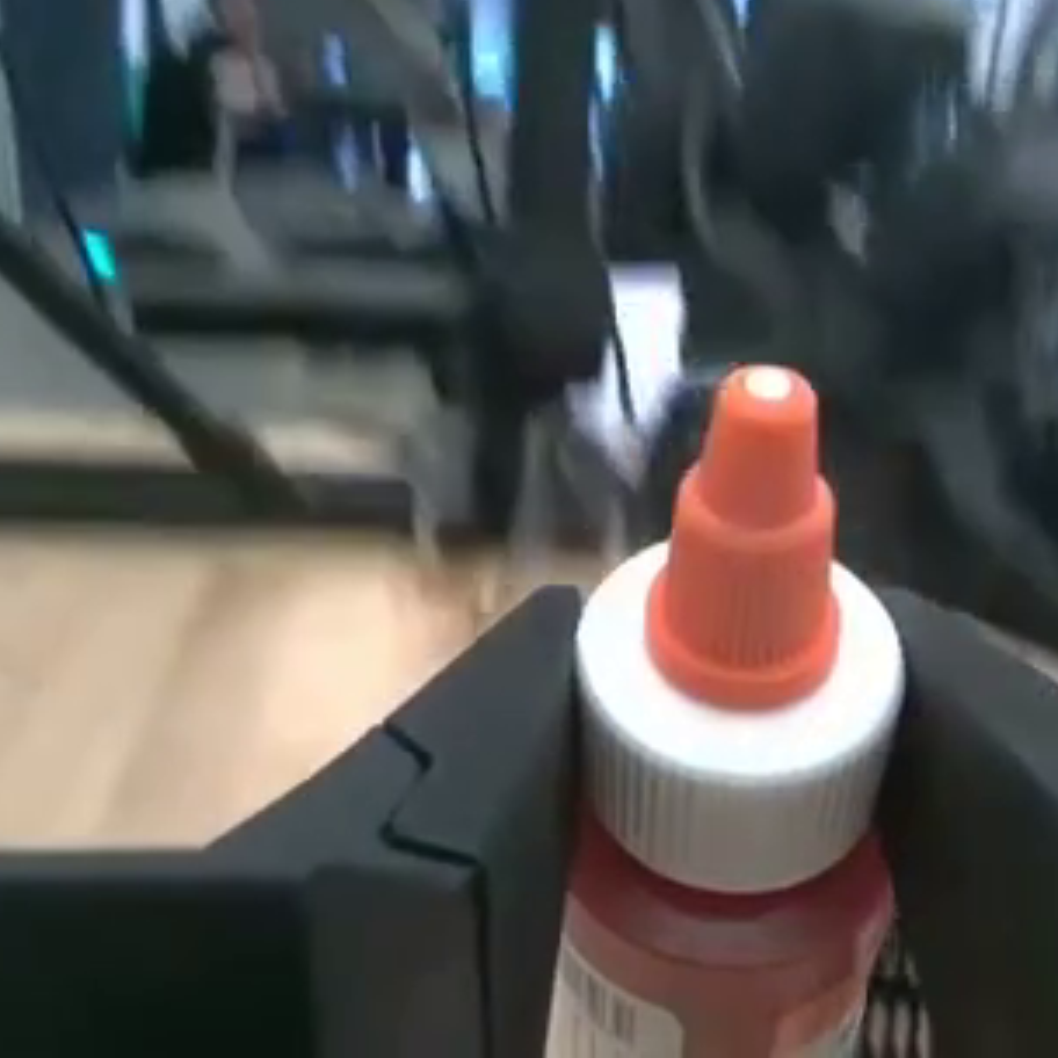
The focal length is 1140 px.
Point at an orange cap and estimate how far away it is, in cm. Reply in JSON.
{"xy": [739, 593], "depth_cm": 8.3}
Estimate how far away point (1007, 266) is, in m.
0.295
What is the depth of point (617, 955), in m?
0.091
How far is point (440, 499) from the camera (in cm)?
64.9
